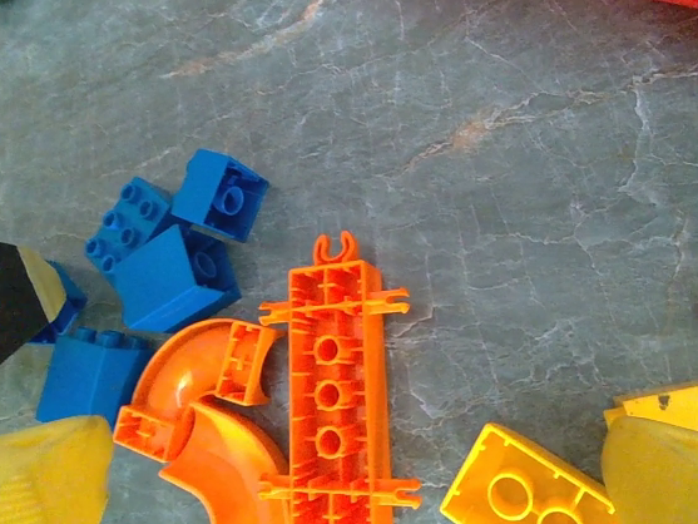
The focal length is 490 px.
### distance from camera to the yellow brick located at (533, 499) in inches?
It's roughly 5.8 inches from the lens.

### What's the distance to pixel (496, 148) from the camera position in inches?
It's 7.6 inches away.

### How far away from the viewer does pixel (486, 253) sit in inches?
That's 7.3 inches.

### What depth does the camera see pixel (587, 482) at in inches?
The camera is 5.6 inches from pixel (587, 482).

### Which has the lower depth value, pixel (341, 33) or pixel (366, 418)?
Pixel (366, 418).

